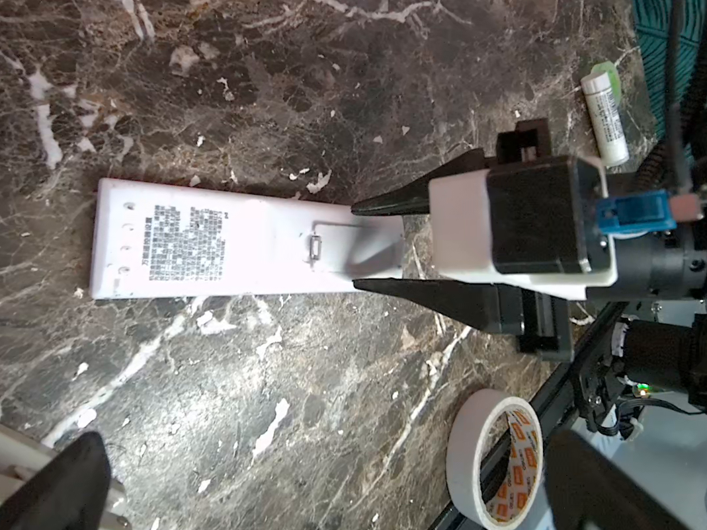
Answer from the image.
Say the depth of pixel x=213, y=125.
22.7 centimeters

What's the camera depth reading for pixel x=151, y=388?
21.9 centimeters

delta depth pixel x=468, y=99 vs pixel x=364, y=437?
5.4 centimeters

Along the viewing direction, how far away is pixel x=315, y=0?
26.1 centimeters

